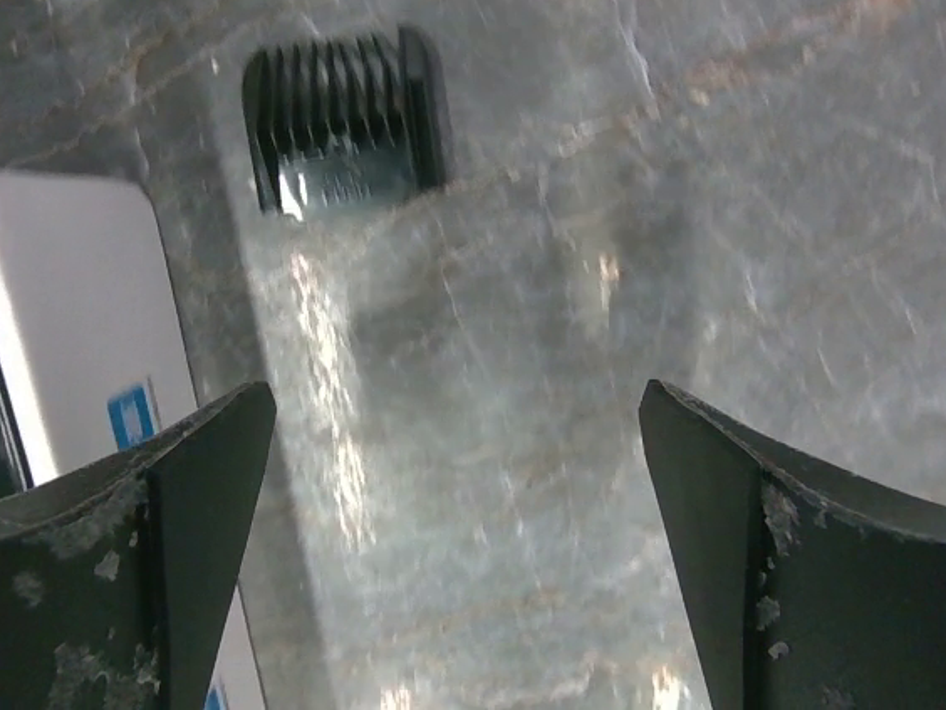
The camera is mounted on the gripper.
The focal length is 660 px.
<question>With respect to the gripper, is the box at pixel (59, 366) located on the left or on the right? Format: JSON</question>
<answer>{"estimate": "left"}</answer>
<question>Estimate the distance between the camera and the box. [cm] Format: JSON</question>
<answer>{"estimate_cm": 13.9}</answer>
